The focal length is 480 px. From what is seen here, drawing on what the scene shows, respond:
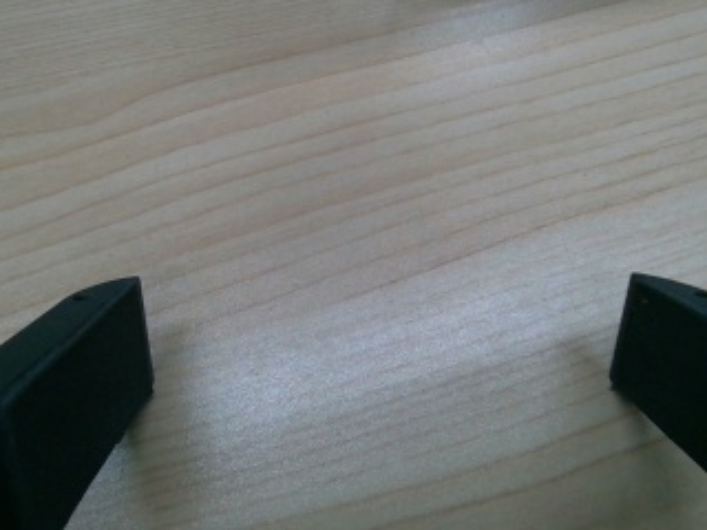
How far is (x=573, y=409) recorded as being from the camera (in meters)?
0.108

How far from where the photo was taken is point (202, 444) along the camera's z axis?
4.00 inches

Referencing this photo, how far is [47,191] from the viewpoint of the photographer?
12.3 cm

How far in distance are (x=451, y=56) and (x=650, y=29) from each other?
0.064 m

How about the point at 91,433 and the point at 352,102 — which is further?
the point at 352,102

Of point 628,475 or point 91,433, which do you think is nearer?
point 91,433

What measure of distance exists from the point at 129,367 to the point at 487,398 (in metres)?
0.075

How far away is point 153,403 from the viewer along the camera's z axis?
0.342 feet

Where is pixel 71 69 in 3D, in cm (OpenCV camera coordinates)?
(-8.4, -5.8, 13.8)

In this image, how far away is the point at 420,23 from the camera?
0.493ft

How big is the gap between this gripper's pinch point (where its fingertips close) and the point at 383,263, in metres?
0.010

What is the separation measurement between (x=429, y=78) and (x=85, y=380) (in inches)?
4.74

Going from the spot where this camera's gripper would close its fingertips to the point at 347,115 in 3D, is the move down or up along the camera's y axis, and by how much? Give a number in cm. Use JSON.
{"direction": "up", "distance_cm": 5.0}

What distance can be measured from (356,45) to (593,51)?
0.072m

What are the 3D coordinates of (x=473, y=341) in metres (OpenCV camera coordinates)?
(0.028, 0.018, 0.113)

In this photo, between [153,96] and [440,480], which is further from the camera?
[153,96]

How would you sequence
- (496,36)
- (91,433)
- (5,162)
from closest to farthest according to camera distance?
1. (91,433)
2. (5,162)
3. (496,36)

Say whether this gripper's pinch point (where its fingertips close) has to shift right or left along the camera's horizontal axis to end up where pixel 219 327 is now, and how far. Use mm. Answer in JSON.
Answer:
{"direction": "left", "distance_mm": 35}

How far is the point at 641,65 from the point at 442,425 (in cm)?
12.4

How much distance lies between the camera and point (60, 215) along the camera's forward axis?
120 mm

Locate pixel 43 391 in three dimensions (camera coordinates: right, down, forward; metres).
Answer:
(-0.040, 0.016, 0.059)

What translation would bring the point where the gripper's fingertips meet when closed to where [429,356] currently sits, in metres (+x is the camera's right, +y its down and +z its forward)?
(0.014, 0.013, -0.003)

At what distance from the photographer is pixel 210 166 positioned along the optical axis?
0.128 m

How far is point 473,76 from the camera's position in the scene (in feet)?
0.470

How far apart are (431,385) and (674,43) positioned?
13.2cm

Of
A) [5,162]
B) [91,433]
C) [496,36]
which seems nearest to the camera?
[91,433]

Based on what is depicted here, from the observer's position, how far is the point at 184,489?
0.098 m
